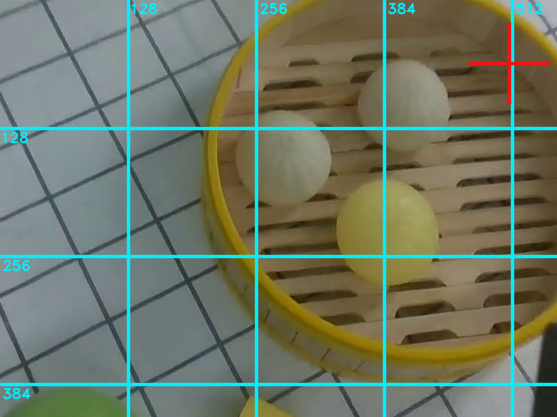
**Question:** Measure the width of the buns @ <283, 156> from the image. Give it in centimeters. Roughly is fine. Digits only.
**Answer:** 5

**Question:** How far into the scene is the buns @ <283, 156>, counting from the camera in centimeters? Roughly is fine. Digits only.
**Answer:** 45

